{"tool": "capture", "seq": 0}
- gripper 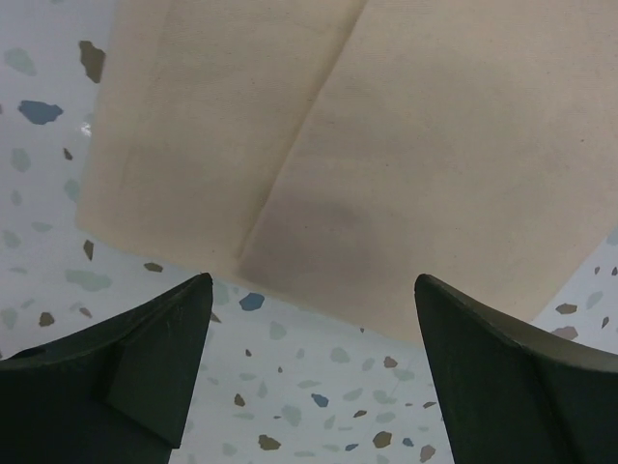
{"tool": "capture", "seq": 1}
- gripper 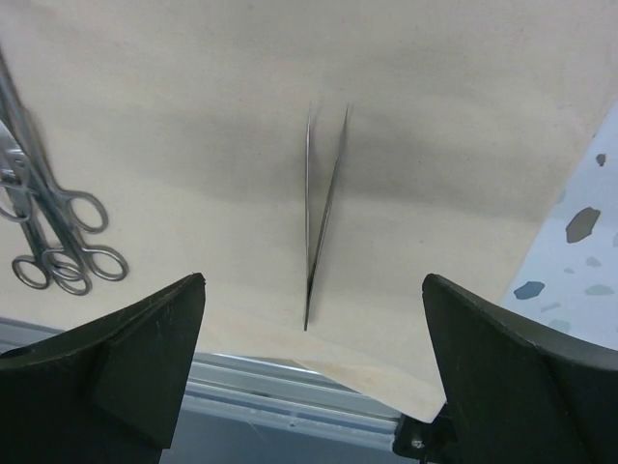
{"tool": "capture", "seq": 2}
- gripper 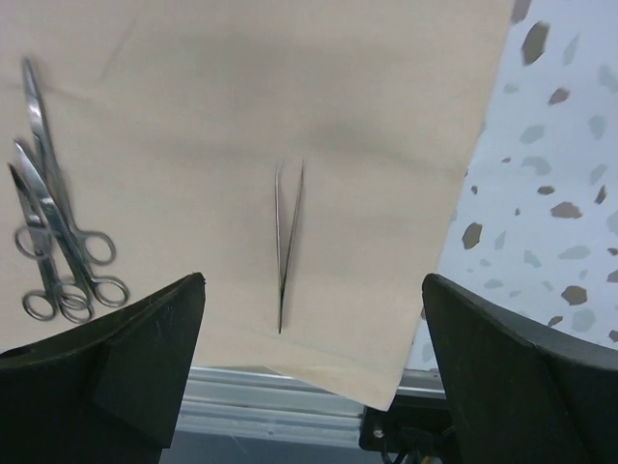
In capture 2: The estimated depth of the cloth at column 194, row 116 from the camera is 22.5cm.
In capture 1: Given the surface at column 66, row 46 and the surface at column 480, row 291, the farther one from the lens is the surface at column 480, row 291.
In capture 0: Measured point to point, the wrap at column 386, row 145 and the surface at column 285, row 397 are 18.7cm apart.
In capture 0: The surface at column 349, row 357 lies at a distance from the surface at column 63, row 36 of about 22.8cm.
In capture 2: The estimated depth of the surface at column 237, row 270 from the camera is 27.6cm.
